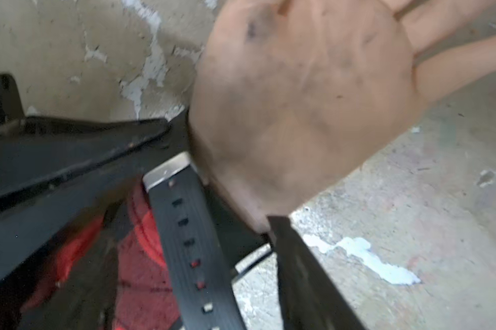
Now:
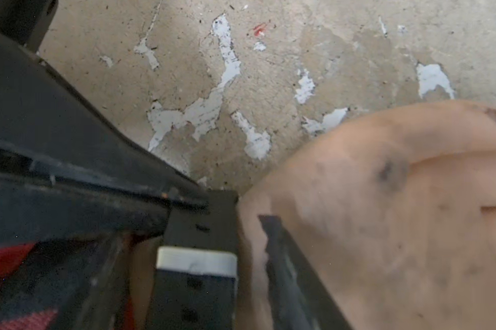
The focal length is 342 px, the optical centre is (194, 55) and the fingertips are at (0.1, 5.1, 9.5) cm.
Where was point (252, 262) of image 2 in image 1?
[205, 144]
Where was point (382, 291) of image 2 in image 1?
[304, 100]
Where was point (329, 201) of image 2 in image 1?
[227, 76]
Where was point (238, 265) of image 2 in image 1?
[192, 154]
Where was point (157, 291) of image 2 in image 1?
[153, 202]
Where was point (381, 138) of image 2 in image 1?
[241, 7]
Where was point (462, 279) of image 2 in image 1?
[363, 51]
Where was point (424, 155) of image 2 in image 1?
out of view
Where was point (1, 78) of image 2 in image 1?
out of view
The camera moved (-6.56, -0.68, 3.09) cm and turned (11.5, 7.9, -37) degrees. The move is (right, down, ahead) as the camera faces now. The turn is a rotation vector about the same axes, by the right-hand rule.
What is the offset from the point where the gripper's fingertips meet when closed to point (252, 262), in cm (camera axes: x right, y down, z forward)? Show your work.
In image 1: (205, 144)
Lens distortion: small
With the camera's turn undone = (205, 144) rotated by (-11.5, -7.9, 37) degrees = (76, 192)
Disparity in x = 76 - 252 = -176 px
Pixels from centre = 76 - 194 = -118 px
Depth = (focal length * move right - pixels from centre * move ahead) / disparity = (342 * (-6.56) - (-118) * 3.09) / (-176) = (-2243.52 - (-364.62)) / (-176) = -1878.9 / (-176) = 10.7 cm
Right of the camera ≈ 1.8 cm
Down from the camera ≈ 6.1 cm
From the fingertips = (right, down, depth) - fingertips = (1.8, 6.1, 10.7) - (0.1, 5.1, 9.5) = (1.7, 1.0, 1.2) cm
Would closing now pinch that exact spot? maybe
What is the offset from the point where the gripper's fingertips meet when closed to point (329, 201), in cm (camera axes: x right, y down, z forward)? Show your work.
In image 1: (227, 76)
Lens distortion: small
With the camera's turn undone = (227, 76) rotated by (-11.5, -7.9, 37) degrees = (141, 143)
Disparity in x = 141 - 329 = -188 px
Pixels from centre = 141 - 194 = -53 px
Depth = (focal length * move right - pixels from centre * move ahead) / disparity = (342 * (-6.56) - (-53) * 3.09) / (-188) = (-2243.52 - (-163.77)) / (-188) = -2079.75 / (-188) = 11.1 cm
Right of the camera ≈ 4.4 cm
Down from the camera ≈ 4.4 cm
From the fingertips = (right, down, depth) - fingertips = (4.4, 4.4, 11.1) - (0.1, 5.1, 9.5) = (4.3, -0.7, 1.6) cm
Would closing now pinch that exact spot? no
